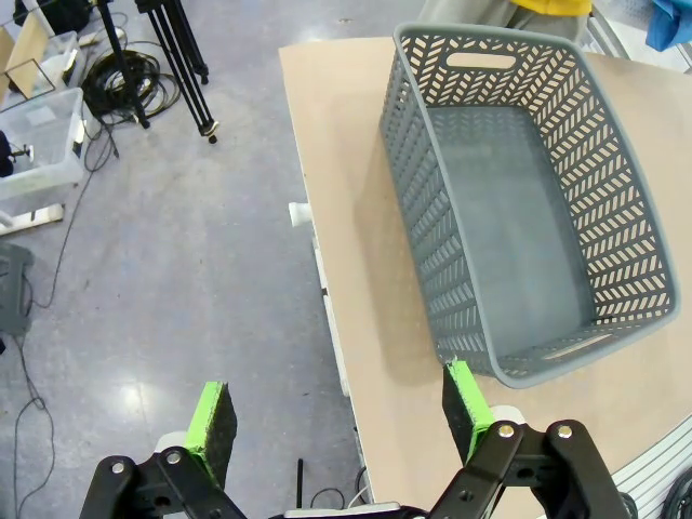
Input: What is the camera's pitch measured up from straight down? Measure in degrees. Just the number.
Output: 16
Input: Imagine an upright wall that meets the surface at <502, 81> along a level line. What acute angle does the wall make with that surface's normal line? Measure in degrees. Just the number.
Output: 86
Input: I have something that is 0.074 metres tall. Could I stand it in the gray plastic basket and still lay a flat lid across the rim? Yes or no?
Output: yes
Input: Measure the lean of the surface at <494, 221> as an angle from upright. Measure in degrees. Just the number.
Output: 89
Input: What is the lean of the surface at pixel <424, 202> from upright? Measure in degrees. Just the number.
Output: 3
